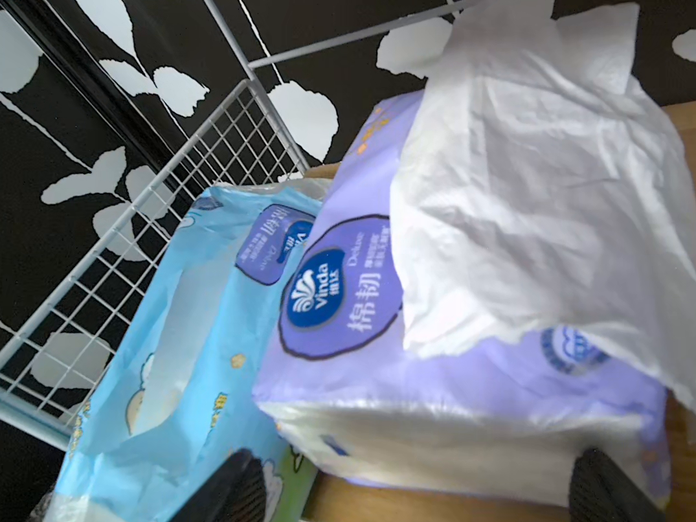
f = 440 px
Compute the displacement from the fingertips to the lavender tissue pack at <483, 421> in the end-effector frame. Measure in cm. Answer: 1.6 centimeters right, 0.7 centimeters up, 0.5 centimeters forward
